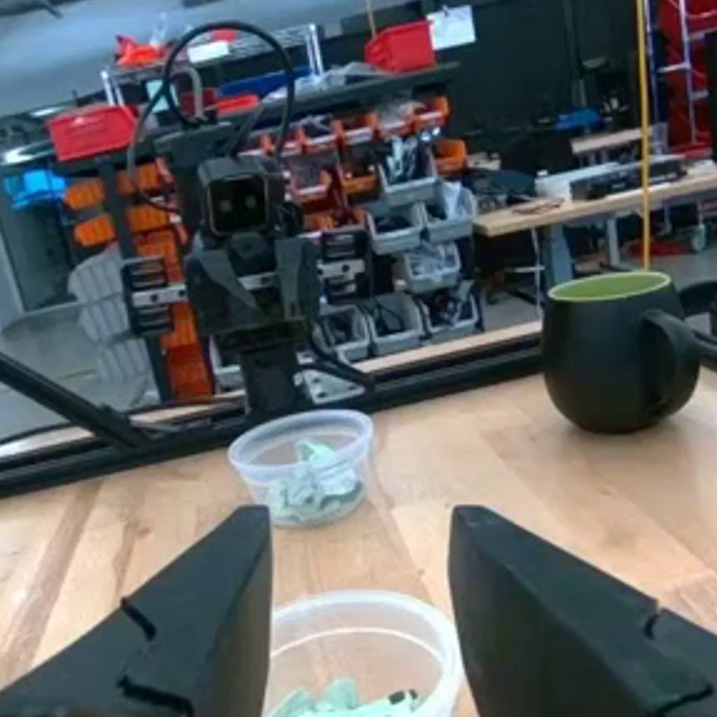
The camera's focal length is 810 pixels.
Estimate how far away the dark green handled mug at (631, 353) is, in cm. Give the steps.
Real size ≈ 10.4 cm
Edges: (543, 353), (698, 353)
Size in the image = 698 - 543 = 155 px
Distance from the camera = focal length · real size / size in the image = 810 · 10.4 / 155 = 54.3 cm
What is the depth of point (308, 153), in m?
2.332
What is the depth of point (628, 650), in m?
0.066
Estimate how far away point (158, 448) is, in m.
0.761
